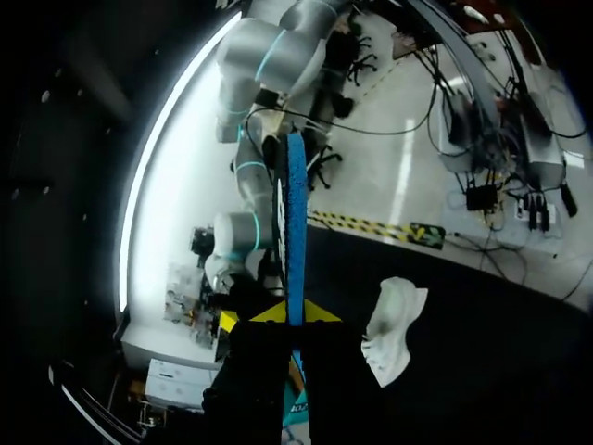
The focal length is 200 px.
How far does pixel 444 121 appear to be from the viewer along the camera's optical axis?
738mm

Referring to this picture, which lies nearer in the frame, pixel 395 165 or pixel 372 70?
pixel 395 165

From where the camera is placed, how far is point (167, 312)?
280.2 cm

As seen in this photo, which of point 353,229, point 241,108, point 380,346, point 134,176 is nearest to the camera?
point 380,346

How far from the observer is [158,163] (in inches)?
97.51

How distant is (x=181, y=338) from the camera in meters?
2.852

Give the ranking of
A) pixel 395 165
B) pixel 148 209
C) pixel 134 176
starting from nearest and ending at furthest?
pixel 395 165 → pixel 134 176 → pixel 148 209

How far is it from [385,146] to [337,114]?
119.7cm

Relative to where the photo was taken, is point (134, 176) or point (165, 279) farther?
point (165, 279)

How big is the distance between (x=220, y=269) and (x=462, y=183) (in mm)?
1235

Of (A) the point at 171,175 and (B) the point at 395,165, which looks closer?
(B) the point at 395,165

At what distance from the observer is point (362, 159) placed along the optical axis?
188.2cm

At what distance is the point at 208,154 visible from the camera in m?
2.760

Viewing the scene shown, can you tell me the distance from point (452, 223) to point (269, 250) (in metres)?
2.961

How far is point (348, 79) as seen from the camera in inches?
96.49

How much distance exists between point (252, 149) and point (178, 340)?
388.7 cm

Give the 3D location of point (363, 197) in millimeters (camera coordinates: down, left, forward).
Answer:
(-288, -626, 1758)

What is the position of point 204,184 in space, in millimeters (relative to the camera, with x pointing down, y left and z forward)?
(-673, 1469, 2801)

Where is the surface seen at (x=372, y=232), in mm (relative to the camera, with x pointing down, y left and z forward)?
(39, -627, 1559)

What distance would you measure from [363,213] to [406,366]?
1492 mm

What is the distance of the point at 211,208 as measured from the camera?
288.9 centimetres

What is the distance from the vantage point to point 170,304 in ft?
9.208

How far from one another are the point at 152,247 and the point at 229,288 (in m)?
3.269
